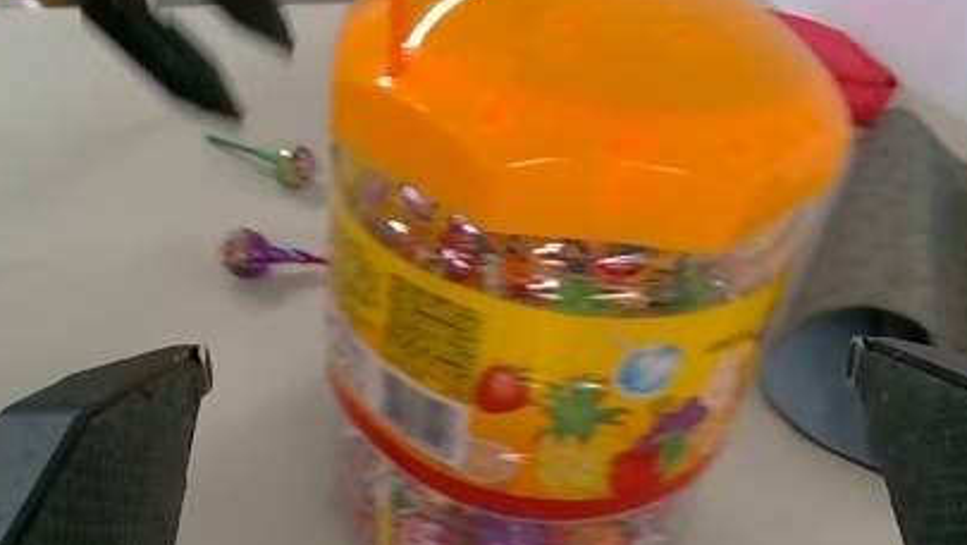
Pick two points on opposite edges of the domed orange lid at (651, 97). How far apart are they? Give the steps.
Real span ~ 13.5 cm
Endpoints: (338, 65), (846, 118)
Span in pixels = sqrt((846 - 338)**2 + (118 - 65)**2) = 511 px
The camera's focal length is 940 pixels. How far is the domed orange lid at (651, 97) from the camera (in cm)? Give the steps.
Distance = focal length * real span / span in pixels = 940 * 13.5 / 511 = 24.8 cm
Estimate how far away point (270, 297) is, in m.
0.460
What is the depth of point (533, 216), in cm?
22.5
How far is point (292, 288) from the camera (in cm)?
46.7
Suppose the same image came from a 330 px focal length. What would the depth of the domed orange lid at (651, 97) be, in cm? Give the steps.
Distance = focal length * real span / span in pixels = 330 * 13.5 / 511 = 8.7 cm
